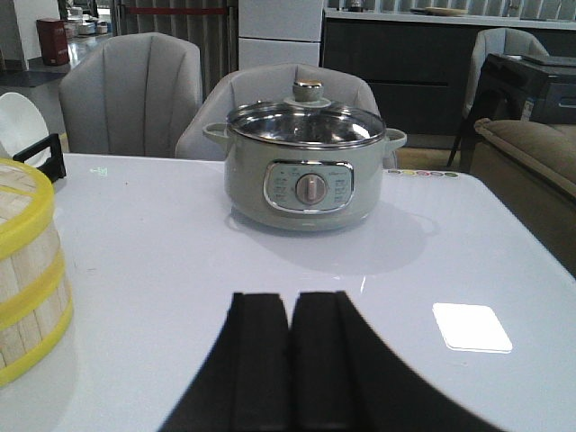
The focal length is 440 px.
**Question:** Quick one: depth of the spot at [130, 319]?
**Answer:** Roughly 46.5cm from the viewpoint.

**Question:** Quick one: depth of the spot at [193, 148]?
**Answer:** Roughly 95.1cm from the viewpoint.

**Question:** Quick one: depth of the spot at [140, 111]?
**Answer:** Roughly 151.5cm from the viewpoint.

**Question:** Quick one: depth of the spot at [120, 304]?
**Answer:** Roughly 48.5cm from the viewpoint.

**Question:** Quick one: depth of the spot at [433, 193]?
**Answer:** Roughly 79.5cm from the viewpoint.

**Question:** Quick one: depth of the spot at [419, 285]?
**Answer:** Roughly 54.1cm from the viewpoint.

